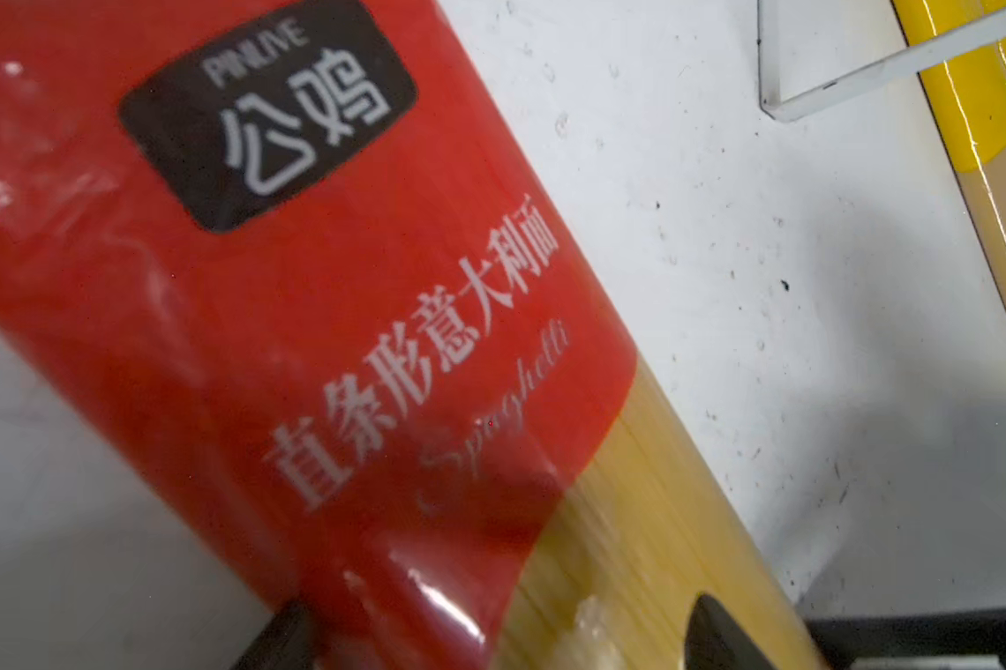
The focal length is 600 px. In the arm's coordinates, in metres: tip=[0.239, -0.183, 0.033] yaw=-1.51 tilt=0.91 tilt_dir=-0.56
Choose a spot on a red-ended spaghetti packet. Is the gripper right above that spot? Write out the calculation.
Red-ended spaghetti packet: at (191, 154)
Where the gripper would land: (481, 622)
Error right in the image ≈ -0.049 m
Error up in the image ≈ 0.063 m
Image right, in the arm's axes = (cos(yaw), sin(yaw)) = (cos(-1.51), sin(-1.51)) = (0.061, -0.998)
Image up, in the arm's axes = (-sin(yaw), cos(yaw)) = (0.998, 0.061)
Move = error right * image right + error up * image up = -0.049 * (0.061, -0.998) + 0.063 * (0.998, 0.061) = (0.060, 0.053) m
New position = tip + move = (0.239, -0.183) + (0.060, 0.053) = (0.299, -0.130) m
Length of the move = sqrt(0.060^2 + 0.053^2) = 0.080 m
Lined up (within 0.02 m)? 0.080 >= 0.02, so no
